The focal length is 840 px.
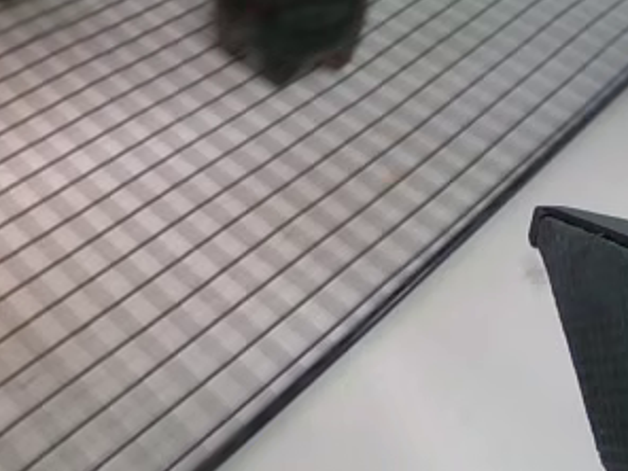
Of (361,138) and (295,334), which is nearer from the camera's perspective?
(295,334)

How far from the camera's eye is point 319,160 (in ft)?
1.009

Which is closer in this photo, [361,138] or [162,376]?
[162,376]

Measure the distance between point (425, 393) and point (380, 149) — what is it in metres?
0.099

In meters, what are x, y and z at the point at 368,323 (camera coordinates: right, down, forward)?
(0.015, 0.026, 0.263)

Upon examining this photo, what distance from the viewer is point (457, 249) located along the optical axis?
0.940ft

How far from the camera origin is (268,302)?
0.265 metres

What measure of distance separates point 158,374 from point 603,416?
0.167 metres

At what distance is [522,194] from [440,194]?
2.9 cm

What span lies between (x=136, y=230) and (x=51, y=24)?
0.390 feet

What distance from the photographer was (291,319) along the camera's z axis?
0.262 meters

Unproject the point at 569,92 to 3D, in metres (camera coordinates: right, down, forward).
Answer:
(0.100, -0.058, 0.348)

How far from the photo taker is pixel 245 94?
0.326 m

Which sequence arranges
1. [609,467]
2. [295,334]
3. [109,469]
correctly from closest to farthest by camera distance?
1. [609,467]
2. [109,469]
3. [295,334]

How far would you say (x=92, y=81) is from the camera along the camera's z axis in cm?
32.0

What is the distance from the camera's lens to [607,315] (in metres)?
0.095

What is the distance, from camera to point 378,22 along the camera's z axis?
1.198 feet

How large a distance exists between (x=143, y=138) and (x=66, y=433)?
4.64 inches

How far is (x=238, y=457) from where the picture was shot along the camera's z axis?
0.231 metres

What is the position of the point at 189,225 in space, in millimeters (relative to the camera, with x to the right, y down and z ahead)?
(-42, -3, 281)

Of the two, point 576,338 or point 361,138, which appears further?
point 361,138

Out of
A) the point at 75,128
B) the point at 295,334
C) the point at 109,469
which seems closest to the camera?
the point at 109,469

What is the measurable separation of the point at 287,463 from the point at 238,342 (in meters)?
0.040
